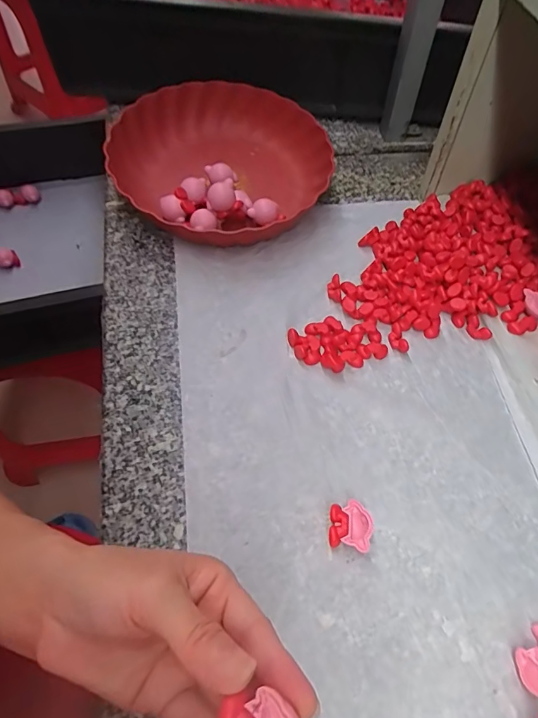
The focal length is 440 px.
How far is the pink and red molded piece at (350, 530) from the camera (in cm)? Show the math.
Endpoints: (354, 500), (355, 549)
Actual size ≈ 3.8 cm
Apparent size = √((355 - 354)² + (549 - 500)²) = 49 px
Distance = focal length × actual size / apparent size = 440 × 3.8 / 49 = 34.1 cm
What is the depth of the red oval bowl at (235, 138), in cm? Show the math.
Endpoints: (104, 164), (335, 164)
Actual size ≈ 27.1 cm
Apparent size = 335 - 104 = 231 px
Distance = focal length × actual size / apparent size = 440 × 27.1 / 231 = 51.6 cm
